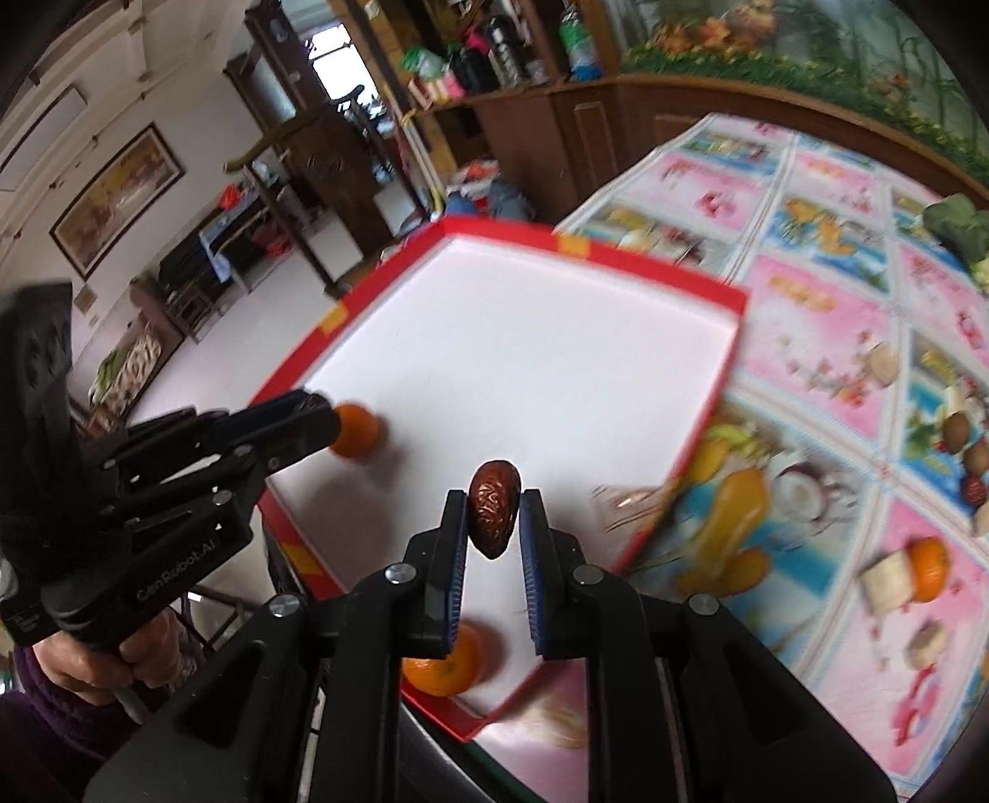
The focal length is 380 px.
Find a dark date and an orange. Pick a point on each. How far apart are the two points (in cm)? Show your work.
Dark date: pixel (496, 486), depth ≈ 12.0 cm
Orange: pixel (448, 676), depth ≈ 11.9 cm
Gap across the image ≈ 8.0 cm
Depth gap = 12.0 - 11.9 = 0.1 cm
Distance = √(gap across the image² + depth gap²) = √(8.0² + 0.1²) = 8.0 cm
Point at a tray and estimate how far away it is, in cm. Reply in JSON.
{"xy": [568, 358], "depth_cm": 21.6}
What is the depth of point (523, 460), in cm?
19.0
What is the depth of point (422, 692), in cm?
12.5
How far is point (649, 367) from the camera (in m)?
0.198
